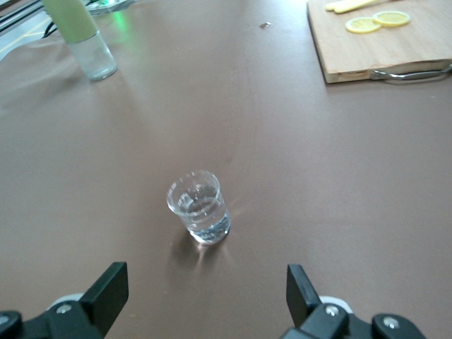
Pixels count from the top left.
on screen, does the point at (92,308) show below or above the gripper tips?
below
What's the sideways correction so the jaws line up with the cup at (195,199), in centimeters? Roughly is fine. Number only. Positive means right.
-2
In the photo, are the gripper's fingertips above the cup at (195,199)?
no
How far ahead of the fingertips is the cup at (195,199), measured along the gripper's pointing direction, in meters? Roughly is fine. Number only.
0.12
